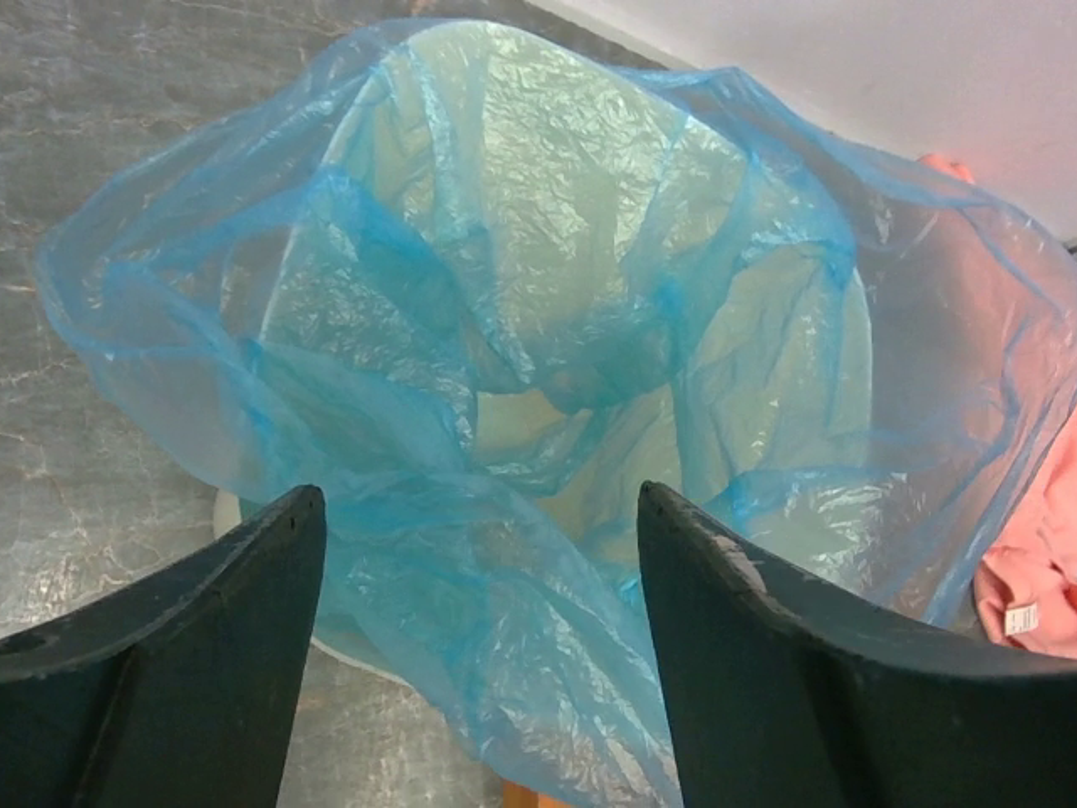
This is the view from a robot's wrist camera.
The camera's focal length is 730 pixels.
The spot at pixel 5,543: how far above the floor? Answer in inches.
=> roughly 0.0 inches
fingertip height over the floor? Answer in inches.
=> roughly 12.0 inches
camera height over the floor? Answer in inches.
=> roughly 17.4 inches
